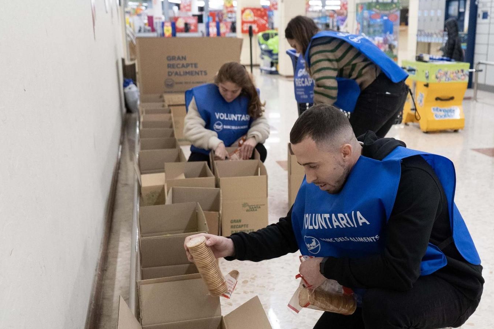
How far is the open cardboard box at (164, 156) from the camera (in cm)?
358.6
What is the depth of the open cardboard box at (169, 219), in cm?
267.6
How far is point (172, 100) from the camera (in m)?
5.96
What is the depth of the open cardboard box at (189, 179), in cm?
323.6
